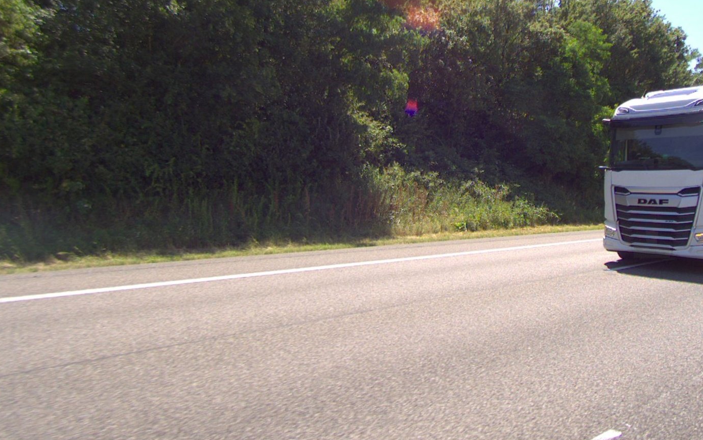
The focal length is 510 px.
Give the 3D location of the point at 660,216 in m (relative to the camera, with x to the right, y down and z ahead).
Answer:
(6.97, -0.05, 9.54)

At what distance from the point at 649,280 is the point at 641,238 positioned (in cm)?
224

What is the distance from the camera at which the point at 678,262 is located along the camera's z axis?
9897 mm

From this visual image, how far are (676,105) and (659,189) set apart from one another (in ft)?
5.60

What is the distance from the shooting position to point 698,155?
9035 mm

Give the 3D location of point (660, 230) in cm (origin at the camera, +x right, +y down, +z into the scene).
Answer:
(695, 22, 952)

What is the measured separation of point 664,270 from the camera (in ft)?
29.6

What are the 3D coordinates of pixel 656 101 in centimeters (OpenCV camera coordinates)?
(713, -241, 976)

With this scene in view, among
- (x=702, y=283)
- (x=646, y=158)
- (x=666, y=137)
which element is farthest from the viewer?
(x=666, y=137)

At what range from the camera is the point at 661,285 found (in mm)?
7596

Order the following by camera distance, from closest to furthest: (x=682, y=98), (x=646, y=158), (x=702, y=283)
1. (x=702, y=283)
2. (x=682, y=98)
3. (x=646, y=158)

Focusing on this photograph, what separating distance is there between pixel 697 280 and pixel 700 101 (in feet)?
11.8

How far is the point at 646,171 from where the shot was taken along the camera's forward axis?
978 cm

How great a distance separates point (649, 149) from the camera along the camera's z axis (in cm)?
1099

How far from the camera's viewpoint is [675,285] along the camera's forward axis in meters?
7.51

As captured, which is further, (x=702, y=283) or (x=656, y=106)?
(x=656, y=106)

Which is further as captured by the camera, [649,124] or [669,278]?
[649,124]

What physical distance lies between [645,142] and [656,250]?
2.93 meters

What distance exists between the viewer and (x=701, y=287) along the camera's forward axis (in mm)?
7280

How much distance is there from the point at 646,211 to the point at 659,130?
1.71 m

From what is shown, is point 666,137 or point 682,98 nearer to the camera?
point 682,98

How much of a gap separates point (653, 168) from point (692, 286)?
3140mm

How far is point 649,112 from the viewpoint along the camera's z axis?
9.86m
